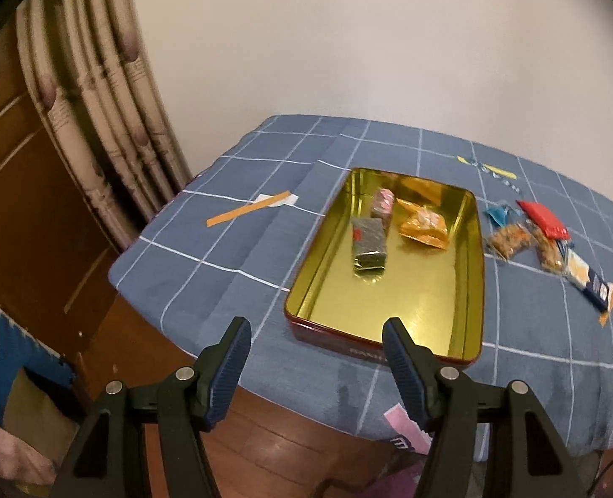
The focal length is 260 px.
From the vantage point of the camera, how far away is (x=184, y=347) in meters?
0.261

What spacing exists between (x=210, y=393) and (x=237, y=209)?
0.353 metres

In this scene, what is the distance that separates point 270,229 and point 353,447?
0.627 m

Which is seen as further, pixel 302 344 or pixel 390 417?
pixel 302 344

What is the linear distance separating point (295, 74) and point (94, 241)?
0.944 m

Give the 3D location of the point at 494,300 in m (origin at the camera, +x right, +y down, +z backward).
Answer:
(0.216, 0.059, -0.238)

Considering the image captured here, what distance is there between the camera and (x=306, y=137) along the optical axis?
1.769 ft

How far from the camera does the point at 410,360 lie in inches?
3.03

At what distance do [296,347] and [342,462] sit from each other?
1.861ft

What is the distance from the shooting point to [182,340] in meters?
0.261

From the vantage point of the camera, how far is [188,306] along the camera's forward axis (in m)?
0.285

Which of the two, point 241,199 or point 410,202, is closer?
point 410,202

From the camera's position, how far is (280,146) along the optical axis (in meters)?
0.522

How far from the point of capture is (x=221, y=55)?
565mm

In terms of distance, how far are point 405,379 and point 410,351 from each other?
0.41 inches

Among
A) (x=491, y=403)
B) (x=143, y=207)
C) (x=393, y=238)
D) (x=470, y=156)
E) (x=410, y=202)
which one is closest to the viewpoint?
(x=491, y=403)

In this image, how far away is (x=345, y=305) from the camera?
0.869ft

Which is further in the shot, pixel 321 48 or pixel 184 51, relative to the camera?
pixel 184 51

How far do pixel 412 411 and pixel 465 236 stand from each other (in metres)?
0.302

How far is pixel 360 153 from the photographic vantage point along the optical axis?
0.465 meters

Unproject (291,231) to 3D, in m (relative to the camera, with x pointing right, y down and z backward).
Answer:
(-0.020, -0.023, -0.341)

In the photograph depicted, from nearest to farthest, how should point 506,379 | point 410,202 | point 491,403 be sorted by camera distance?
point 491,403, point 506,379, point 410,202

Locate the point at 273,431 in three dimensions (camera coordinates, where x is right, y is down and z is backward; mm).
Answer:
(-98, 518, -601)
